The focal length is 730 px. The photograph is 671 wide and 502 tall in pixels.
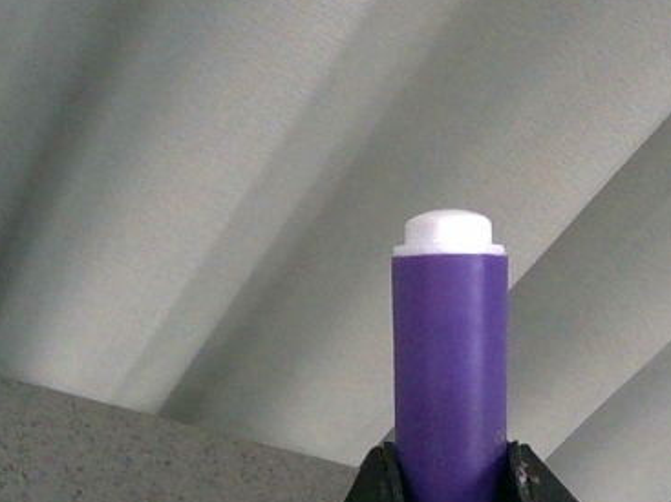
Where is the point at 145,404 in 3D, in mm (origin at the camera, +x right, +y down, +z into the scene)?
(-105, 86, 404)

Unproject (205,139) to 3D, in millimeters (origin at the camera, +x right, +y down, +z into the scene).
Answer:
(-54, -46, 316)

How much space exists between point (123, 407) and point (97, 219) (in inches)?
4.29

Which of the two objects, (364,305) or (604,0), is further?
(364,305)

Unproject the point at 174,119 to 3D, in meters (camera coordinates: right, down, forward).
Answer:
(-0.067, -0.055, 0.318)

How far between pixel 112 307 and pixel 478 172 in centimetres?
19.1

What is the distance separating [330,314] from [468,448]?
33.2 centimetres

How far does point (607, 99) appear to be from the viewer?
1.131ft

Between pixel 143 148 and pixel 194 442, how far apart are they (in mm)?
166

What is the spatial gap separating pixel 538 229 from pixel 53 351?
0.831 feet

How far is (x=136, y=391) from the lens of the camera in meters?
0.39

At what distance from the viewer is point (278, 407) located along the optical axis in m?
0.44

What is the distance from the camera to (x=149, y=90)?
32.3 centimetres

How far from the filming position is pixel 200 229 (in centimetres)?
33.6

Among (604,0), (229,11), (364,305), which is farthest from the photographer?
(364,305)

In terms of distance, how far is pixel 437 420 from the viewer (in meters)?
0.09

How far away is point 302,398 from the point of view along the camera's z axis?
436 millimetres

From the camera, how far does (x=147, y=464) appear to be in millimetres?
367

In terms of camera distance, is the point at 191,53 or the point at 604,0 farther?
the point at 604,0

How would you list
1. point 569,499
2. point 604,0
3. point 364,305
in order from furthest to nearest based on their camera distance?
point 364,305
point 604,0
point 569,499

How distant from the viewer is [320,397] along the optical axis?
43.2 cm

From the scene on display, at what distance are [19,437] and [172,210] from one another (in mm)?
126

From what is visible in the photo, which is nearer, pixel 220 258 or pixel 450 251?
pixel 450 251
